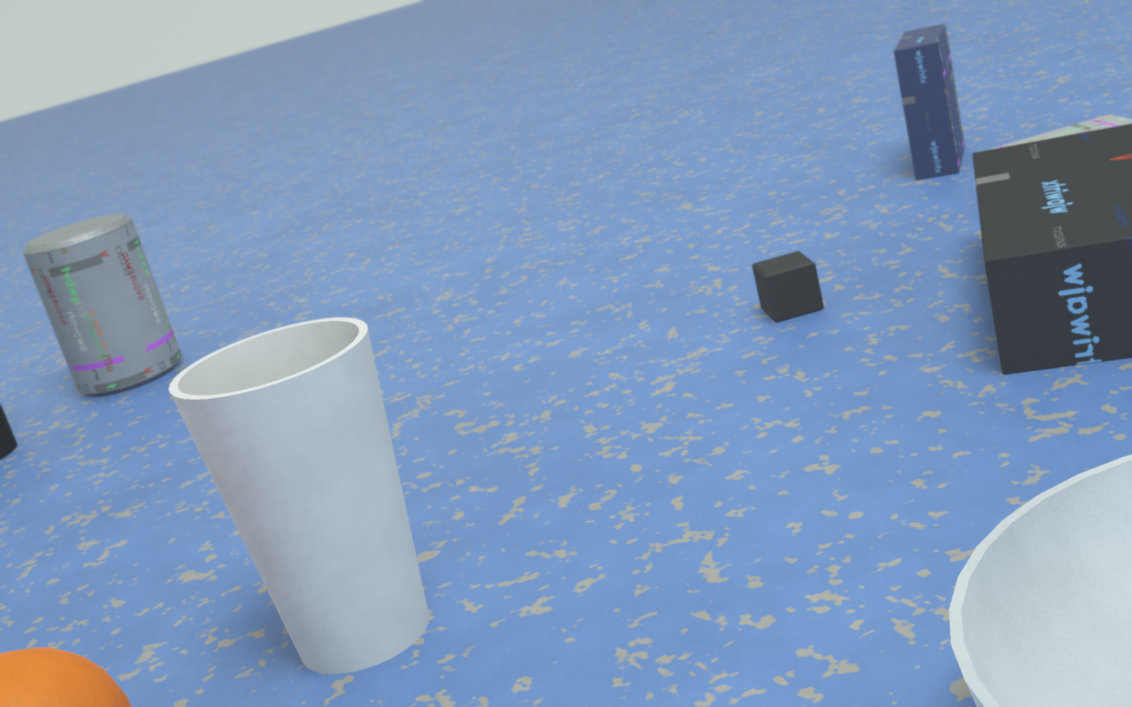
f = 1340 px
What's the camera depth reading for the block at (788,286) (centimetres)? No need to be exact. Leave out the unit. 71
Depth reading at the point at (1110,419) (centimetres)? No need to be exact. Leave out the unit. 51
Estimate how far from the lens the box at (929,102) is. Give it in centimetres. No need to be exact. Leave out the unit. 88
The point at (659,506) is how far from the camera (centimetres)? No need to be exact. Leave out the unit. 54
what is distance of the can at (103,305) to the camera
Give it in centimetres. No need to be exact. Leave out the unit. 89
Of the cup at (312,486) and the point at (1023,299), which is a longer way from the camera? point at (1023,299)
